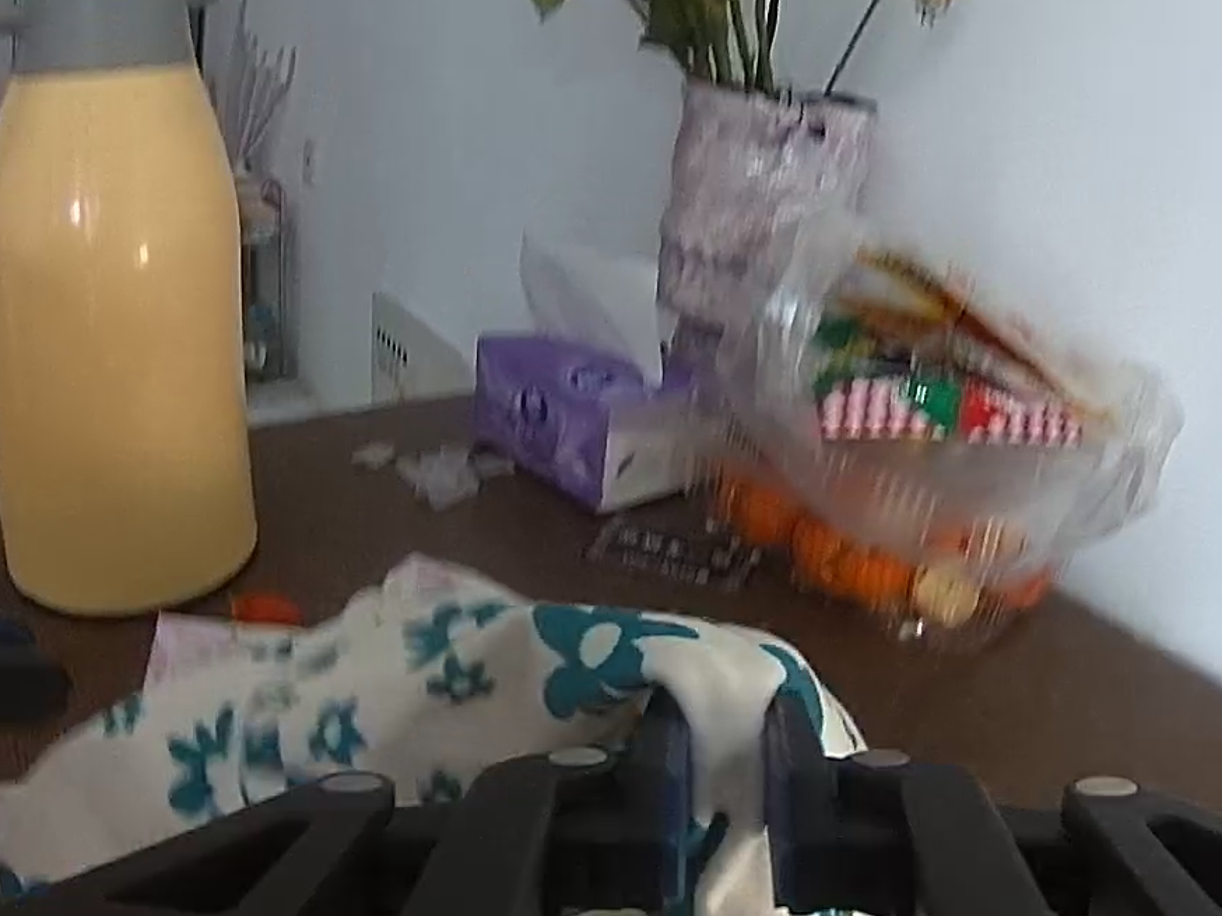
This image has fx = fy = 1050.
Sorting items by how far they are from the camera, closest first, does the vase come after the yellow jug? yes
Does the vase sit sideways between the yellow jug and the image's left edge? no
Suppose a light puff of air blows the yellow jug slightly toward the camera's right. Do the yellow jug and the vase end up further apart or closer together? closer together
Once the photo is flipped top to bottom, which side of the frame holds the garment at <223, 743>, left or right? left
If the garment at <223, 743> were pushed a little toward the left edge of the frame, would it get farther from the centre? yes
